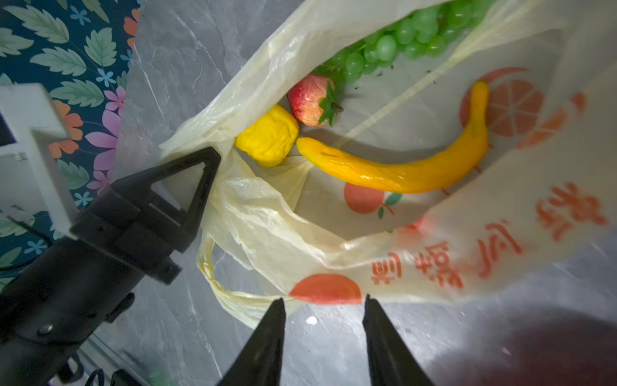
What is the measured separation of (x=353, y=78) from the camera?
235 mm

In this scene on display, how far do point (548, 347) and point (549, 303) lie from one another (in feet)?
0.102

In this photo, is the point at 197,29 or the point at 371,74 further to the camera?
the point at 197,29

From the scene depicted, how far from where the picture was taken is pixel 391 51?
0.200 meters

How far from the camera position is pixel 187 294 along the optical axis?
32.5cm

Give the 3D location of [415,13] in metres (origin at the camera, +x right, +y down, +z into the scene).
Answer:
(0.078, -0.135, 0.179)

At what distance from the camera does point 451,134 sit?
0.655ft

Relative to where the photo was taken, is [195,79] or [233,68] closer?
[233,68]

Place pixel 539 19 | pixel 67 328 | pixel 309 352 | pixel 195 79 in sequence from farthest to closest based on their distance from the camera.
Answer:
1. pixel 195 79
2. pixel 309 352
3. pixel 539 19
4. pixel 67 328

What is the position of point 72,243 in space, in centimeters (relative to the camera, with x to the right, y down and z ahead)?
(-15.5, 3.2, 13.4)

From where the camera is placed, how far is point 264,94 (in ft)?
0.516

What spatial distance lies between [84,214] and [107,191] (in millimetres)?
17

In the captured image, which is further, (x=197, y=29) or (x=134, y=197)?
(x=197, y=29)

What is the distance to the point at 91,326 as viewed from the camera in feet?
0.478

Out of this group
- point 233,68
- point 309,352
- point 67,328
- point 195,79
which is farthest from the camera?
point 195,79

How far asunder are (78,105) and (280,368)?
63.2cm

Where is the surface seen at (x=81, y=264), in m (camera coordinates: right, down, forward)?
(-0.151, 0.045, 0.135)

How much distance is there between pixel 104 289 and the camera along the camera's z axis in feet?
0.470

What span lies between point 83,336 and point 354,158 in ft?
0.758

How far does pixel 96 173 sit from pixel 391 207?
62.4 cm

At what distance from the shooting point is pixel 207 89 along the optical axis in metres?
0.337

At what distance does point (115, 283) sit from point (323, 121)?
0.209 metres

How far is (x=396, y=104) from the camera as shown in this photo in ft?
0.724
